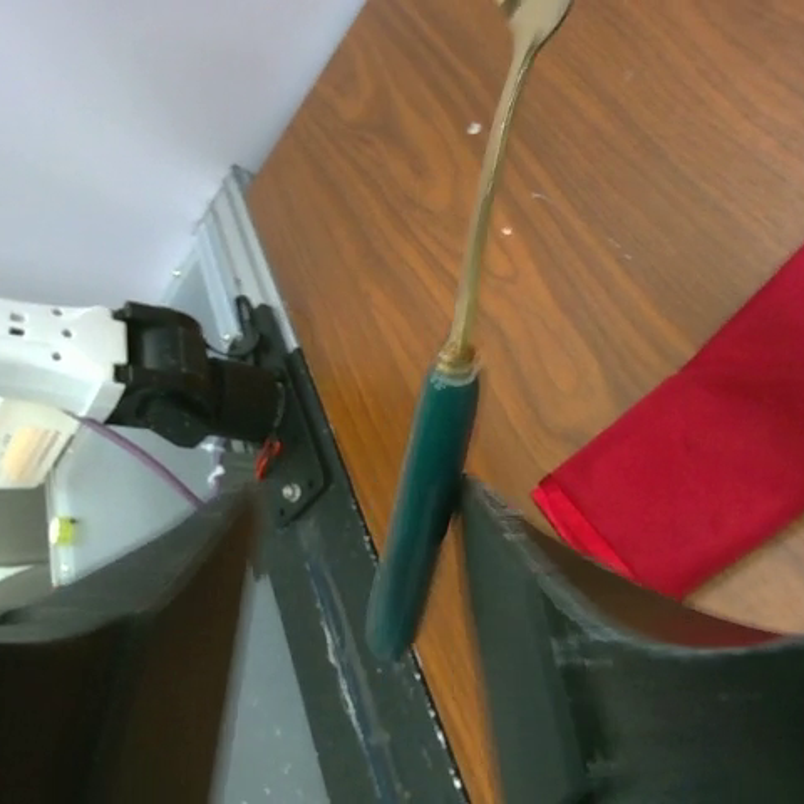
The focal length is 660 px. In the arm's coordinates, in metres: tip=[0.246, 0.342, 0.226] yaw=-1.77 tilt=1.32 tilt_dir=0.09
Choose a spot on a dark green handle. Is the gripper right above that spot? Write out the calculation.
Dark green handle: at (422, 486)
Spot straight below the gripper: (708, 550)
Error right in the image ≈ 0.015 m (as if seen from straight overhead; perspective puts the point's pixel left of the landing spot)
Error up in the image ≈ -0.001 m
Image right, in the arm's axes = (cos(yaw), sin(yaw)) = (cos(-1.77), sin(-1.77)) = (-0.198, -0.980)
Image up, in the arm's axes = (-sin(yaw), cos(yaw)) = (0.980, -0.198)
Move = error right × image right + error up × image up = 0.015 × (-0.198, -0.980) + (-0.001) × (0.980, -0.198) = (-0.004, -0.015) m
New position = tip + move = (0.246, 0.342) + (-0.004, -0.015) = (0.242, 0.327) m
Length of the move = √((-0.004)² + (-0.015)²) = 0.016 m
Lined up (within 0.02 m)? 0.016 < 0.02, so yes
